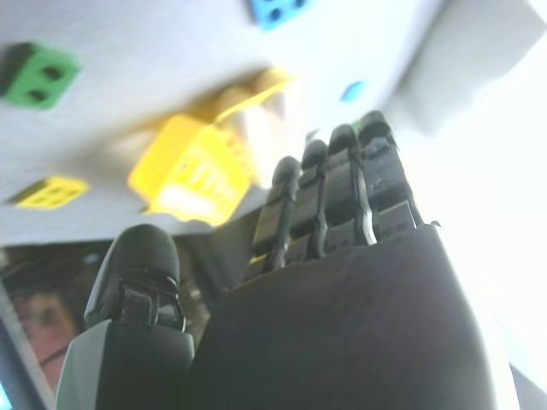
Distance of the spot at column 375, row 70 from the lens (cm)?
38.0 cm

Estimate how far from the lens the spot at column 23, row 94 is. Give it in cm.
15.0 cm

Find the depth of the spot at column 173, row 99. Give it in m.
0.228 m

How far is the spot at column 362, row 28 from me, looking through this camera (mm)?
281 mm

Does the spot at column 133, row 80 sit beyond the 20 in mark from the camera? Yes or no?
no

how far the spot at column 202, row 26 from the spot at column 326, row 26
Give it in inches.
4.7 in

